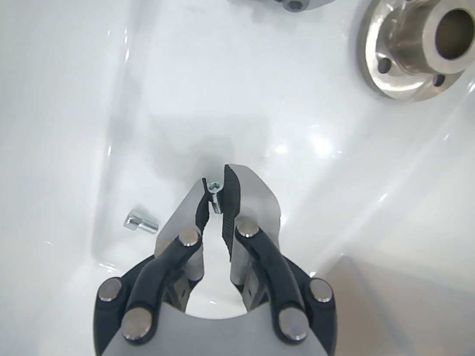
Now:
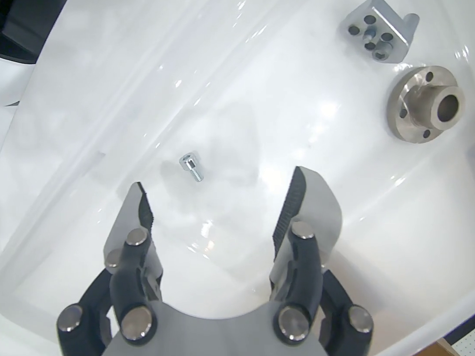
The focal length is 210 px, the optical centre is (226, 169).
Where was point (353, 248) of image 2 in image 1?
[383, 250]
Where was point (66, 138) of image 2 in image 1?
[30, 221]
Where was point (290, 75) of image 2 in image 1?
[195, 81]
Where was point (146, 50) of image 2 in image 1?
[39, 122]
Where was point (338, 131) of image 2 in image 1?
[295, 123]
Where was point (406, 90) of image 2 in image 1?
[375, 28]
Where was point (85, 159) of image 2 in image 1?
[53, 233]
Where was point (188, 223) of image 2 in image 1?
hidden
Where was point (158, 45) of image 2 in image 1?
[47, 113]
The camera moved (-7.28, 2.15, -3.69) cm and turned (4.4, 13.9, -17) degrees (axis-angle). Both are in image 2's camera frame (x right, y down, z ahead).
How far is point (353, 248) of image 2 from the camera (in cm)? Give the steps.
In image 1: (383, 250)
Lens distortion: too large to triangulate
Depth ≈ 20.8 cm
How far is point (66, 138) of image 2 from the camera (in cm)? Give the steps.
In image 1: (30, 221)
Lens distortion: too large to triangulate
Depth ≈ 14.8 cm
